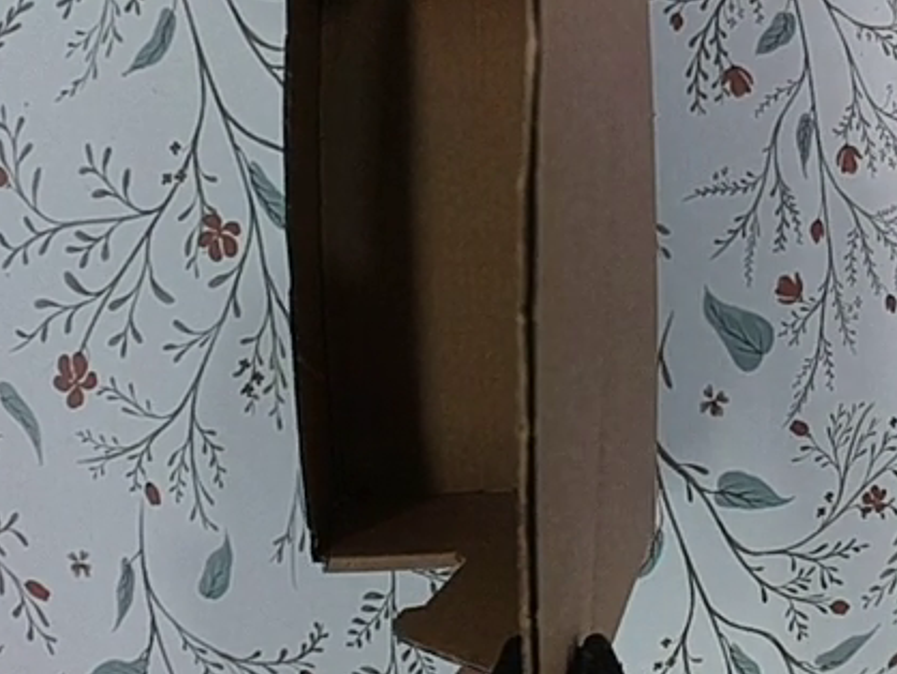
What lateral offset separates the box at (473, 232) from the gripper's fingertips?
It's 24 mm to the left.

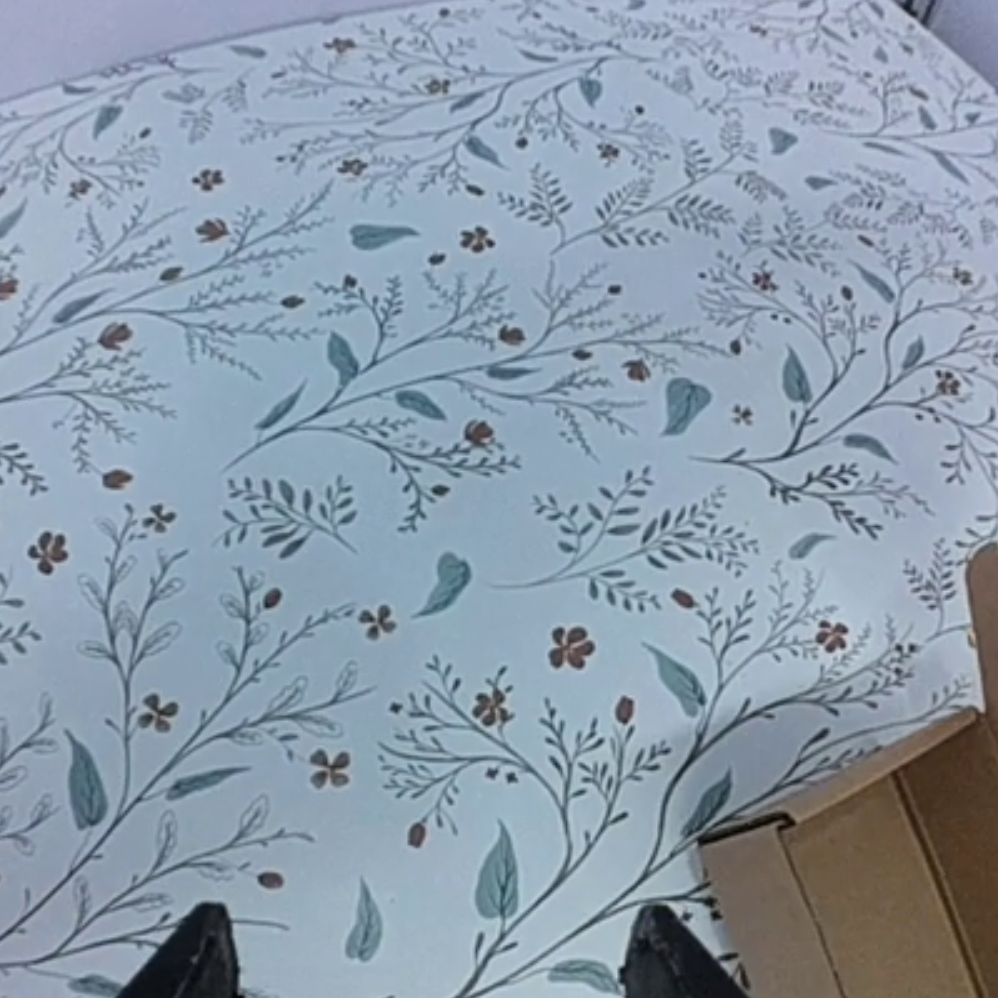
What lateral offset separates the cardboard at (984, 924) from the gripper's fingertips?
It's 193 mm to the right.

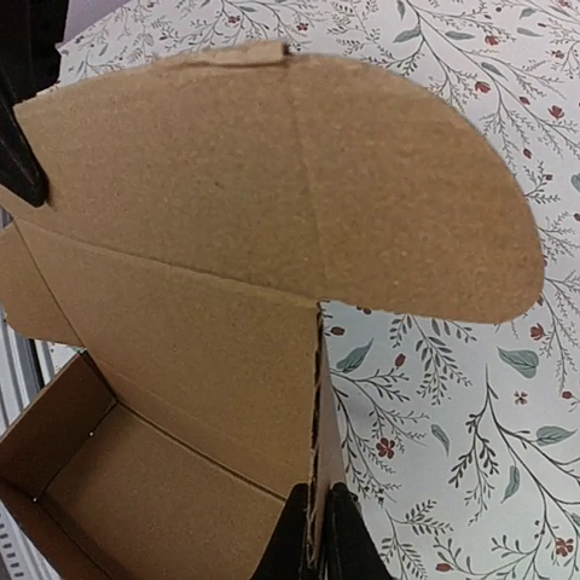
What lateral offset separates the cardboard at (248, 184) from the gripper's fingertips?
It's 12 mm to the left.

